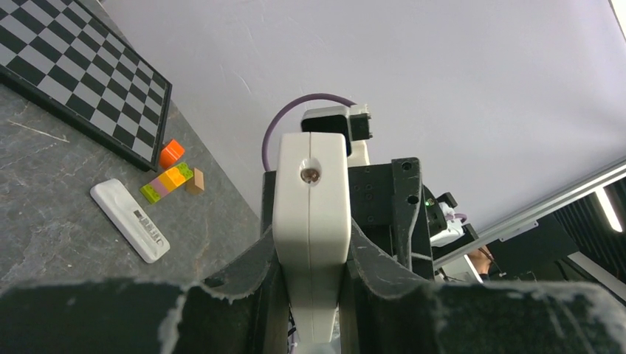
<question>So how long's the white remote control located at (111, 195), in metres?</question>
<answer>0.130 meters</answer>
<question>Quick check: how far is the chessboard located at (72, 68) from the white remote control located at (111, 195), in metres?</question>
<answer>0.229 meters</answer>
